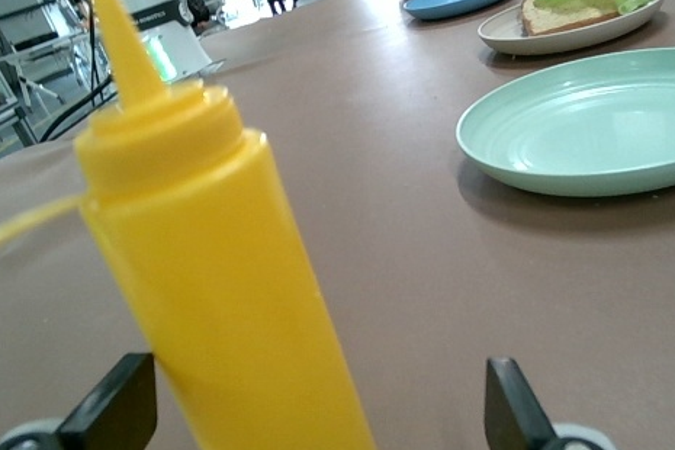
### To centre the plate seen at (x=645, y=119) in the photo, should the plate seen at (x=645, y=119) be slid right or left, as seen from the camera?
left

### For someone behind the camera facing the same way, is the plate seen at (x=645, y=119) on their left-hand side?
no

